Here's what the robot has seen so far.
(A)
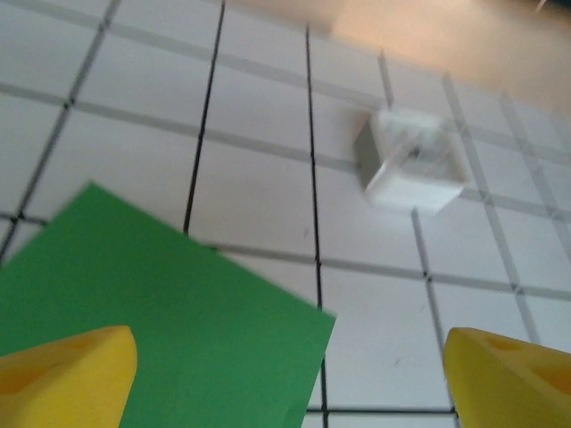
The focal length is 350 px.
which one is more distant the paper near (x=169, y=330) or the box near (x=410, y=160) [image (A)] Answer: The box.
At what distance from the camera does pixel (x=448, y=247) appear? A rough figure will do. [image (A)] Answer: 0.32 m.
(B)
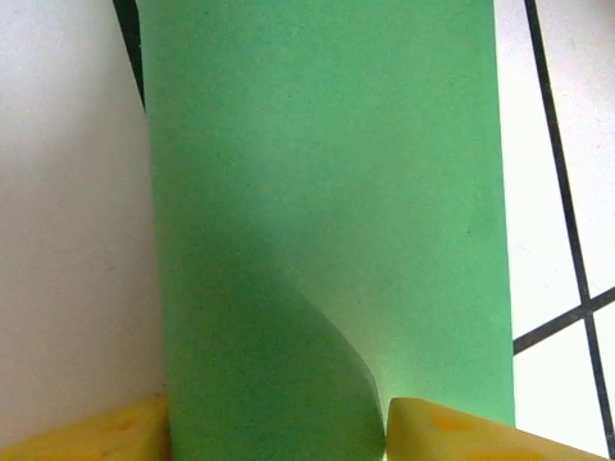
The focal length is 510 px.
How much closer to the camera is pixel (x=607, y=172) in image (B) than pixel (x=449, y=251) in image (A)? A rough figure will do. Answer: 0.17 m.
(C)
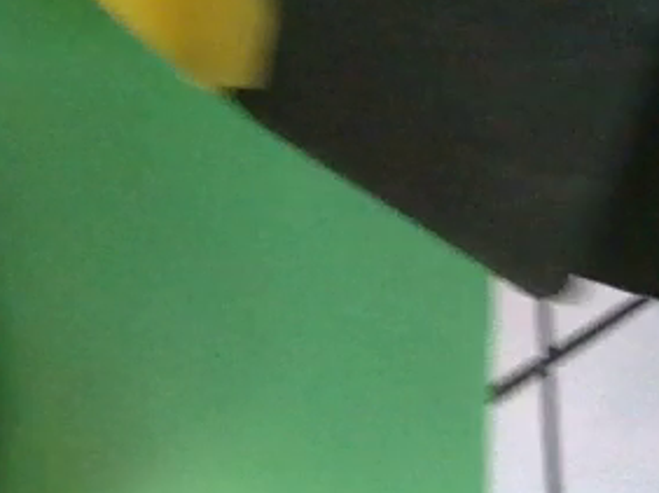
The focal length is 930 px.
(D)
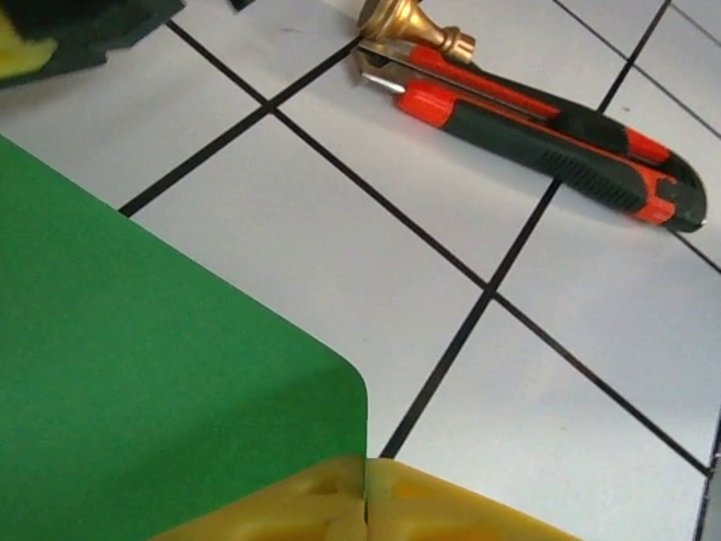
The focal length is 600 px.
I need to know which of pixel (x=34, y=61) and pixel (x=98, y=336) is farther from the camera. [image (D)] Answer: Pixel (x=98, y=336).
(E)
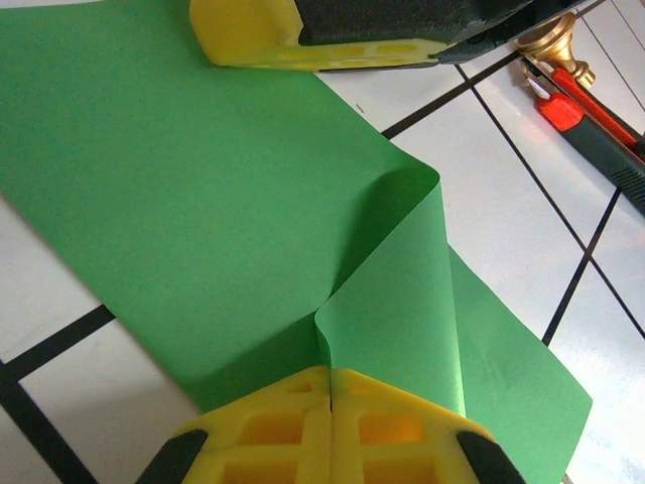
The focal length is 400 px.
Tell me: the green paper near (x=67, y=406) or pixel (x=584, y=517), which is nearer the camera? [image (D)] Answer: The green paper near (x=67, y=406).
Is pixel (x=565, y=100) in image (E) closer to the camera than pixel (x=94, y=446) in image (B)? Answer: No.
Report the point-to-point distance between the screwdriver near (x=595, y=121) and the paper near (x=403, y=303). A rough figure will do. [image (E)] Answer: 0.18 m.
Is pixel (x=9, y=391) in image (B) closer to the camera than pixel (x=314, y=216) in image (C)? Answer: Yes.
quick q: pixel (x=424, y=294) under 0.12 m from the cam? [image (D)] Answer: No.
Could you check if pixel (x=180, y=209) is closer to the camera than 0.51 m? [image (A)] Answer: Yes.
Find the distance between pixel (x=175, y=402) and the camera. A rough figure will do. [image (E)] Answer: 0.08 m.
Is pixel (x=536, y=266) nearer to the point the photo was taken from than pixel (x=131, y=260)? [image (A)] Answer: No.
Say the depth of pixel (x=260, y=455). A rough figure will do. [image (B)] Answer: 0.08 m.
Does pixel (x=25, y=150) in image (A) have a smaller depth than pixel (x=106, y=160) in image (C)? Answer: No.
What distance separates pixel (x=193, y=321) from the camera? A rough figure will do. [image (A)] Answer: 0.22 m.
